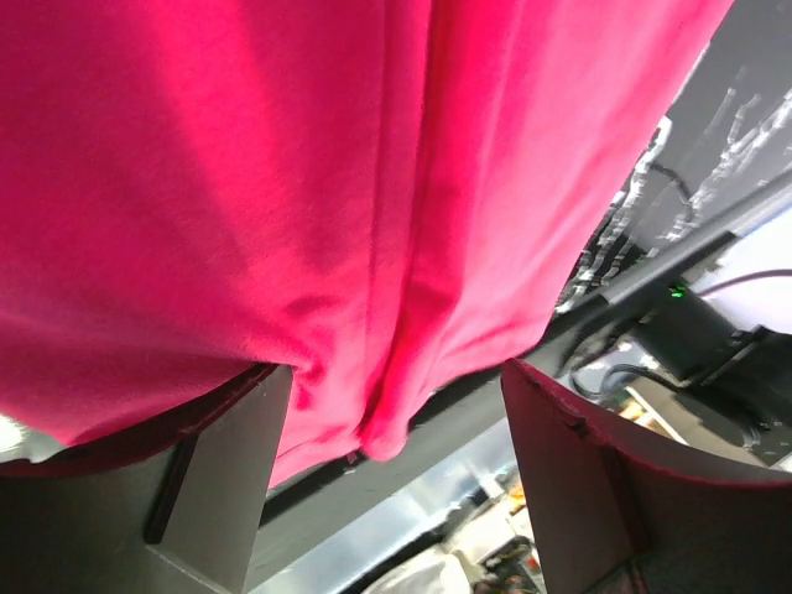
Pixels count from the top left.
> What is the distance that the fingertips are from the cloth at (353, 192)? A rough figure will do.
Around 2 inches
